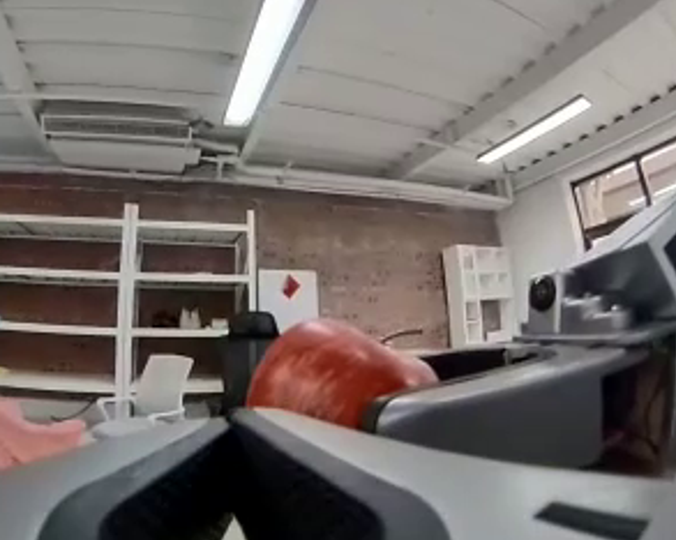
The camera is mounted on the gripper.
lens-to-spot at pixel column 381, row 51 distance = 2.20 m
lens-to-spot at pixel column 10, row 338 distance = 1.95 m
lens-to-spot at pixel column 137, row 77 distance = 1.91 m
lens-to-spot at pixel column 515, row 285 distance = 4.88 m
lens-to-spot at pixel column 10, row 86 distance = 1.39 m
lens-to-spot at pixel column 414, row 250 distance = 4.24 m
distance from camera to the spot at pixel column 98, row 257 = 2.46 m
